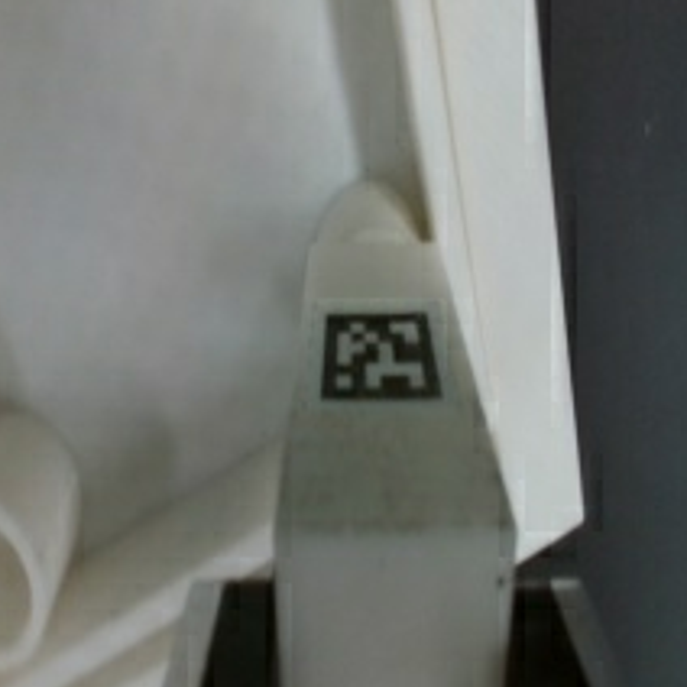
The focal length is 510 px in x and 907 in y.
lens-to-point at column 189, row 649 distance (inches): 2.9
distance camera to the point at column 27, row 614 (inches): 5.8
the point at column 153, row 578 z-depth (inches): 6.1
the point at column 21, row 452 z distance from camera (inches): 5.9
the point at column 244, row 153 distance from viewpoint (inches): 5.6
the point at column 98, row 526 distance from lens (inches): 6.7
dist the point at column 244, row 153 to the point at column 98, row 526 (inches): 3.4
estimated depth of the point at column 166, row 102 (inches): 5.5
